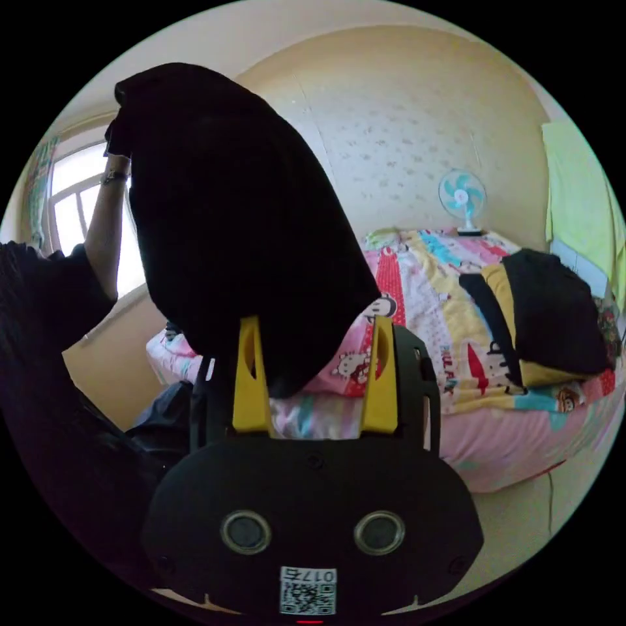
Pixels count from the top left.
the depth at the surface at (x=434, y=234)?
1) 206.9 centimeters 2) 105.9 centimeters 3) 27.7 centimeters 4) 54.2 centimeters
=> 2
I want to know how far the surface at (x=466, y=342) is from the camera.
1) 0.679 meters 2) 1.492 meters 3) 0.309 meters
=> 3
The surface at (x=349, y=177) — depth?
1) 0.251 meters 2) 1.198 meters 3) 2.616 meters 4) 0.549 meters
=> 2
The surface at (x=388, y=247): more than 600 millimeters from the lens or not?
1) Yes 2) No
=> 1
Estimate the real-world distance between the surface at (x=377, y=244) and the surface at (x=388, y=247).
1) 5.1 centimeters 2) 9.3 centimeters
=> 2
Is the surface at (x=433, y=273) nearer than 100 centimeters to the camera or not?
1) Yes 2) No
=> 1
